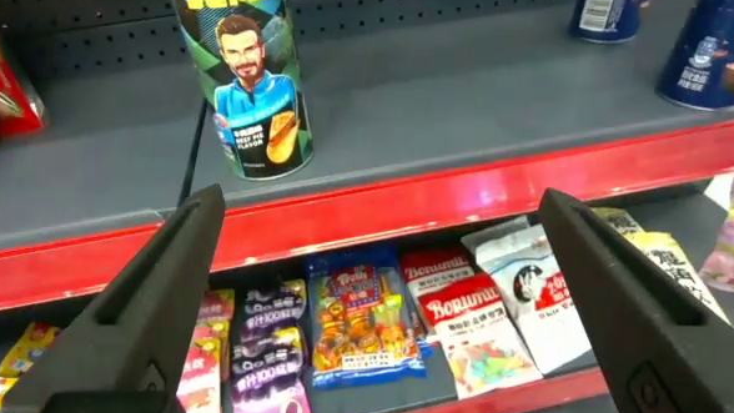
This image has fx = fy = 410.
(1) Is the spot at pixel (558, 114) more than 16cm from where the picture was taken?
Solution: yep
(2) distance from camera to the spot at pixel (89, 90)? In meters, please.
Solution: approximately 0.444m
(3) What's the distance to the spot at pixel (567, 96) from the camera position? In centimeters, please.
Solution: approximately 35.6cm
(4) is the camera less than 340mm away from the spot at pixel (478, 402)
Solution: nope
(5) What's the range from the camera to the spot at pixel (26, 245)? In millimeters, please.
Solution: approximately 267mm
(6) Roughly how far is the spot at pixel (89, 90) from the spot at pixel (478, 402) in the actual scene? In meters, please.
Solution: approximately 0.633m
